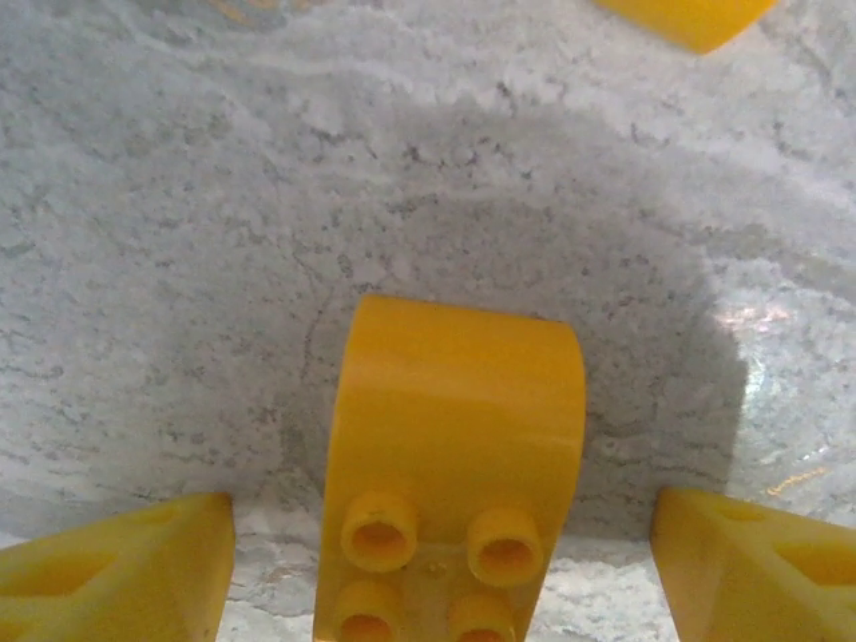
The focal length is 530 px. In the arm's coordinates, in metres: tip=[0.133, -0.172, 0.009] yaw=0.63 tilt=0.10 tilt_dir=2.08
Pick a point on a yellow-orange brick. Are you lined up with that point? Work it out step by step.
Yellow-orange brick: pixel (455, 428)
Spot straight below the gripper: (441, 519)
Gap right in the picture ~ 0.002 m
Gap up in the picture ~ 0.030 m
Picture right, in the arm's axes = (cos(yaw), sin(yaw)) = (cos(0.63), sin(0.63)) = (0.808, 0.589)
Picture up, in the arm's axes = (-sin(yaw), cos(yaw)) = (-0.589, 0.808)
Move = gap right * picture right + gap up * picture up = 0.002 * (0.808, 0.589) + 0.030 * (-0.589, 0.808) = (-0.016, 0.025) m
Goal = tip + move = (0.133, -0.172) + (-0.016, 0.025) = (0.117, -0.147) m
Length of the move = sqrt((-0.016)**2 + 0.025**2) = 0.030 m
Lined up (within 0.02 m)? 0.030 >= 0.02, so no
